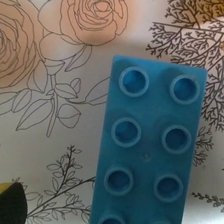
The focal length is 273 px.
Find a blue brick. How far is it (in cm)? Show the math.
Location: (146, 151)
Endpoints: (99, 146), (192, 160)
Size in the image = √((192 − 99)² + (160 − 146)²) = 94 px
True size ≈ 3.1 cm
Depth = focal length × true size ÷ size in the image = 273 × 3.1 ÷ 94 = 9.0 cm
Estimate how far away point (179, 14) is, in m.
0.11
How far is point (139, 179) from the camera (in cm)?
9.0
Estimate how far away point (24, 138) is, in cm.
10.9
